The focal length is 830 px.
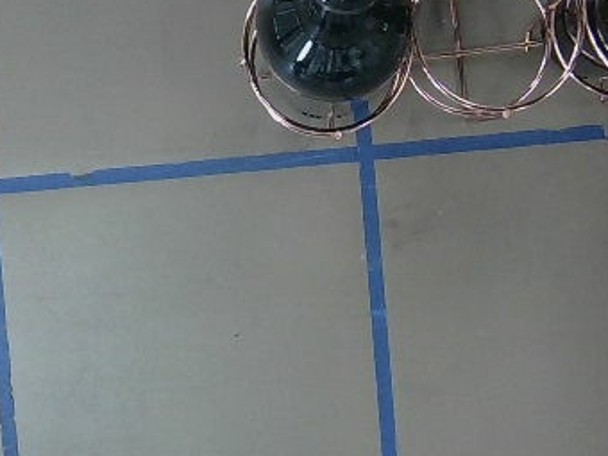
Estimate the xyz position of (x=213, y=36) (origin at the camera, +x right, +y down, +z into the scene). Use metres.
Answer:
(-0.057, -0.121, 0.517)

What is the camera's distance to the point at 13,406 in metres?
0.539

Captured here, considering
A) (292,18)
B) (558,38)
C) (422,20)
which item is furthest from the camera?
(422,20)

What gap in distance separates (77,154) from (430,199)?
0.226m

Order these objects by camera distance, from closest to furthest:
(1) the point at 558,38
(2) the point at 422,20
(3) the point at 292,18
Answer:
(3) the point at 292,18 → (1) the point at 558,38 → (2) the point at 422,20

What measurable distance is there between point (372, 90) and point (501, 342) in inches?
9.18

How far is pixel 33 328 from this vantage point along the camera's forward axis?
1.754 ft

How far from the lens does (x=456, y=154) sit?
52.2cm

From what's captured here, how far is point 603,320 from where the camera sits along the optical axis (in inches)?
20.88

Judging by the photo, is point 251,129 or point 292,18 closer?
point 292,18

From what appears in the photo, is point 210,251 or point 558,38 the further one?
point 210,251

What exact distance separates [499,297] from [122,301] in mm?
241

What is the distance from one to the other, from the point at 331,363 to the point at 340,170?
0.124 metres

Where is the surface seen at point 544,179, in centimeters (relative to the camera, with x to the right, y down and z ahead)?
(15.3, -3.1, 52.3)

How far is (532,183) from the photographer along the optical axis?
52.3cm

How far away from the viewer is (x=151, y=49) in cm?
51.8

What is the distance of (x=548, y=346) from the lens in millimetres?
532

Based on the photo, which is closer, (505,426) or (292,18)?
(292,18)

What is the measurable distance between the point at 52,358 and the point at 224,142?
0.177 metres

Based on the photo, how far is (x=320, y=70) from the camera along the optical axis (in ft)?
1.153

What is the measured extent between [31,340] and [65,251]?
2.43 inches

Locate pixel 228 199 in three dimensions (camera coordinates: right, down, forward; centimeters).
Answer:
(-4.8, -1.8, 52.6)

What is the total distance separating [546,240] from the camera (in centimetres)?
52.6
